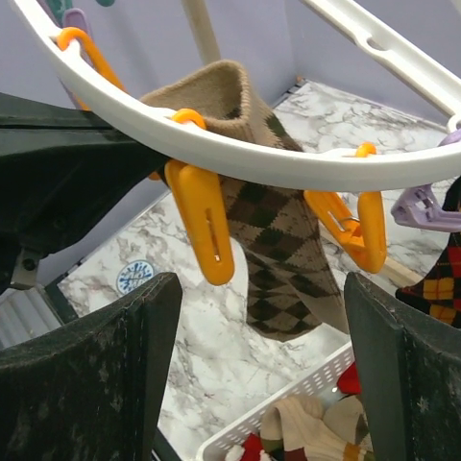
If two balls were rolled at equal speed straight from the camera, one to the orange clip at (196, 186) and one to the sock at (285, 271), which object would be hit first, the orange clip at (196, 186) or the sock at (285, 271)? The orange clip.
If someone named the wrong side of the orange clip at (196, 186) for the sock at (285, 271) from the camera's view, which side would the error say: right or left? Left.
If x-coordinates increased from the right edge toward the left edge, would the sock at (285, 271) have a higher x-coordinate than the orange clip at (196, 186)? No.
If a level laser beam moves upward across the image from its bottom, which of the orange clip at (196, 186) or the sock at (285, 271) does it cross first? The sock.
Scanning this photo from bottom to top, which do you reach first, the sock at (285, 271) or the orange clip at (196, 186)? The sock.
If the sock at (285, 271) were picked up and set down right beside the orange clip at (196, 186), would it have moved mostly toward the camera or away from the camera? Toward the camera.
